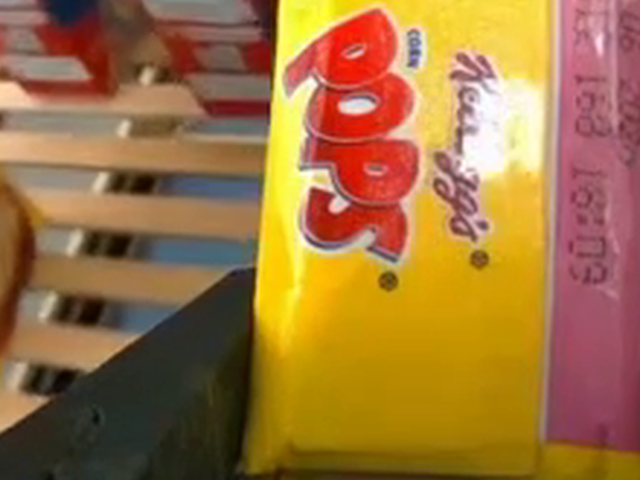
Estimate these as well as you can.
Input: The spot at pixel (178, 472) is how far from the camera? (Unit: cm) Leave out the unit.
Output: 7.2
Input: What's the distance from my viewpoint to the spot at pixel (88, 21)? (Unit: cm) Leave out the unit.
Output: 36.9
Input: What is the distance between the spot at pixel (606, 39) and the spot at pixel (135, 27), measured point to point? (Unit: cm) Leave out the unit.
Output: 33.5
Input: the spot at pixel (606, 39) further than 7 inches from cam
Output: No
